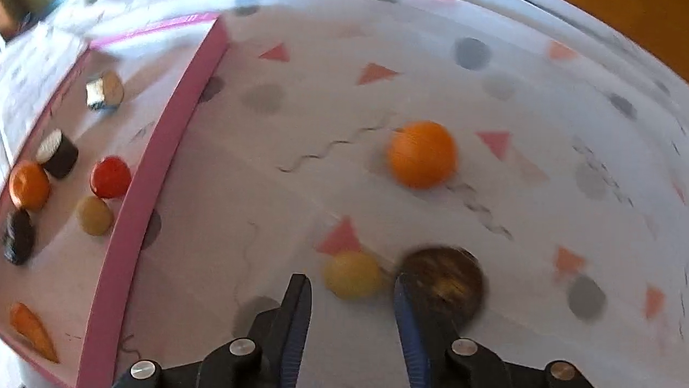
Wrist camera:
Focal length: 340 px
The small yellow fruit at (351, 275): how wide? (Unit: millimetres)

It measures about 28 mm.

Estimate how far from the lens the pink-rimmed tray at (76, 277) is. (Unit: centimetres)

16.4 cm or so.

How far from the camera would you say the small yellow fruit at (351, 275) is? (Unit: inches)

The small yellow fruit at (351, 275) sits about 6.0 in away.

